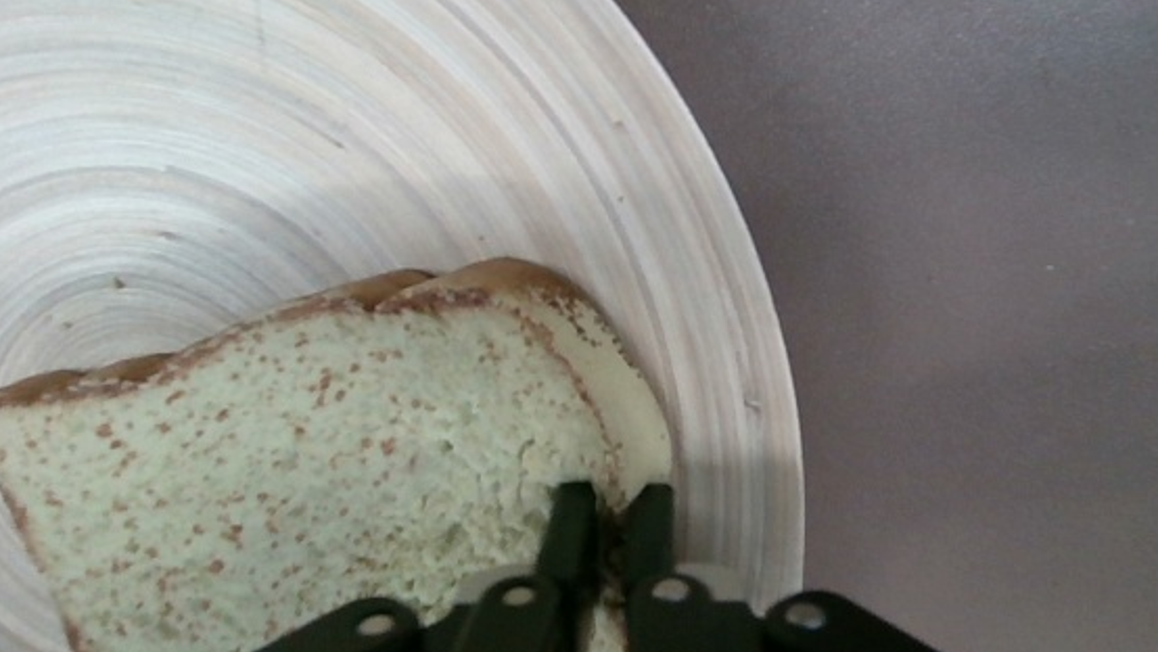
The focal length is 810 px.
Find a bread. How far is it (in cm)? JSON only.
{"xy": [373, 439], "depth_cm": 14.8}
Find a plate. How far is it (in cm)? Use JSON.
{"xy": [302, 63], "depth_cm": 16.4}
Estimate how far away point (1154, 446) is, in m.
0.19
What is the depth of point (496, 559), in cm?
15.6
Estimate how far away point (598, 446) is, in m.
0.15
